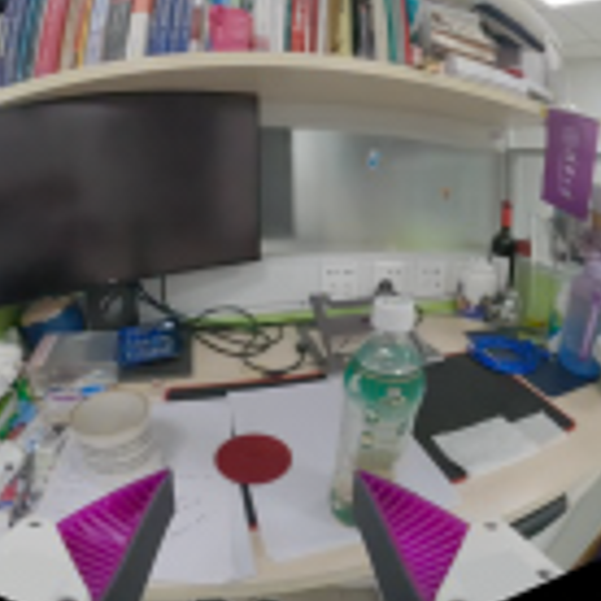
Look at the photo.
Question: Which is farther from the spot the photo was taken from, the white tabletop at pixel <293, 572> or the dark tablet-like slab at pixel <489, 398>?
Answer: The dark tablet-like slab.

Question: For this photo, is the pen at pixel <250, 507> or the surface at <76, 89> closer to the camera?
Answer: The pen at pixel <250, 507>.

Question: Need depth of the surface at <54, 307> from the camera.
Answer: 61.0 centimeters.

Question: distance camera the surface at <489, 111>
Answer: 62.7 centimeters.

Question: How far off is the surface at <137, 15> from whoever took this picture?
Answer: 42.6 centimeters.

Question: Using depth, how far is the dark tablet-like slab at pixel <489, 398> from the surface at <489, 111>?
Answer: 54.7 centimeters.

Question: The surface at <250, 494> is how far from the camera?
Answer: 36.2 centimeters.

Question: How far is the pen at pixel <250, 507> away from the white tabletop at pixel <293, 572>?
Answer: 9.4 centimeters.

